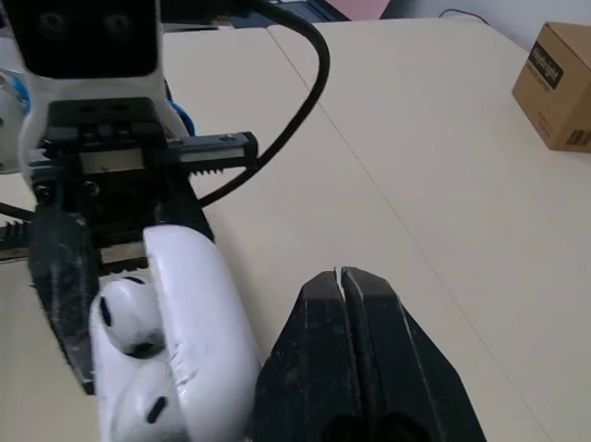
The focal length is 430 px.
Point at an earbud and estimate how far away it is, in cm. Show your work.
Pixel: (128, 304)
Edge pixels: (105, 325), (159, 311)
Span in pixels = √((159 − 105)² + (325 − 311)²) = 56 px
True span ≈ 1.0 cm
Distance from the camera = focal length × true span / span in pixels = 430 × 1.0 / 56 = 7.7 cm
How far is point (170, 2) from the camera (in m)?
0.13
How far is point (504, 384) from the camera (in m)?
0.28
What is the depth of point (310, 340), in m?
0.07
